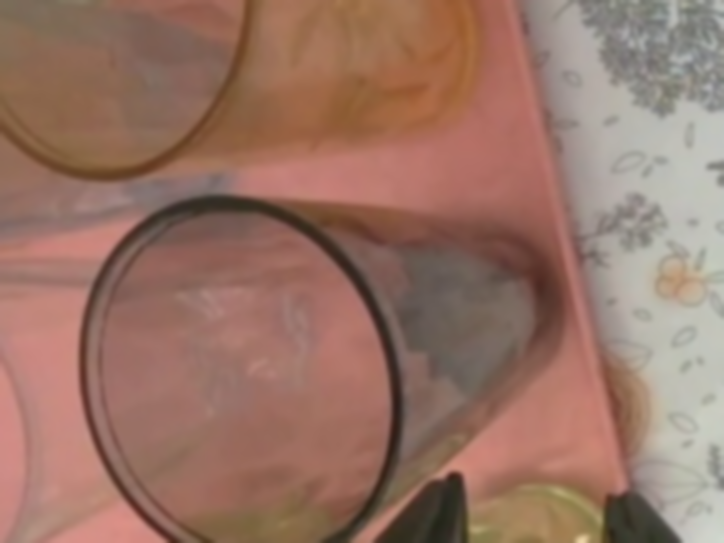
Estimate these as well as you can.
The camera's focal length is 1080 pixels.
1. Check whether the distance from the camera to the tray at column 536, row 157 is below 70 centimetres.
yes
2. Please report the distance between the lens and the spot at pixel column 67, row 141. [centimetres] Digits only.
25.7
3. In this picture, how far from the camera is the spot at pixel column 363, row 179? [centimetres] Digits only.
37.5
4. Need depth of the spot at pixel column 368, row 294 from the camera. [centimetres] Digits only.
22.3
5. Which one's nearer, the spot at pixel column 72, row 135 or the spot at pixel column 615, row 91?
spot at pixel column 72, row 135
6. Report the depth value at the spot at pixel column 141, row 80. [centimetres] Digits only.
26.0
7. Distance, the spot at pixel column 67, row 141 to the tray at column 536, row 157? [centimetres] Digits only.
14.8
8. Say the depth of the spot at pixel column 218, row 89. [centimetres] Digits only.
24.4
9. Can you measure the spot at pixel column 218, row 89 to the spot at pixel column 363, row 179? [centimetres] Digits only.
13.4
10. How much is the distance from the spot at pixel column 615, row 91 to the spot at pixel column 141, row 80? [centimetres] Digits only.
14.8
